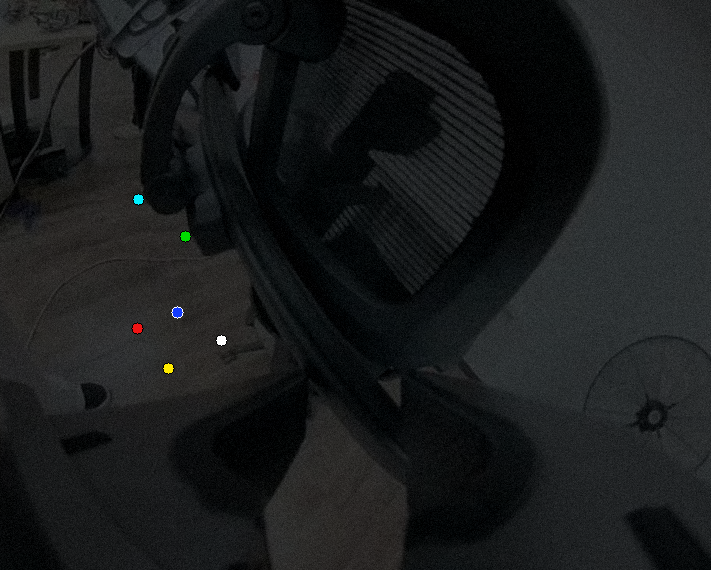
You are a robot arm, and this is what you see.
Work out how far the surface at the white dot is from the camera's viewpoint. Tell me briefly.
It's roughly 91 centimeters from the lens.

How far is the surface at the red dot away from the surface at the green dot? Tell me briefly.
That's roughly 53 centimeters.

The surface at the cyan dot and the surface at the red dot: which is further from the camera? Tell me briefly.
The surface at the cyan dot lies farther out.

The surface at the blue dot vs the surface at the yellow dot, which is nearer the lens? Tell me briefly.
Should be the surface at the yellow dot.

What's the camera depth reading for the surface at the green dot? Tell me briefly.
Depth: 102 centimeters.

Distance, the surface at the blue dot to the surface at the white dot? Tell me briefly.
roughly 22 centimeters

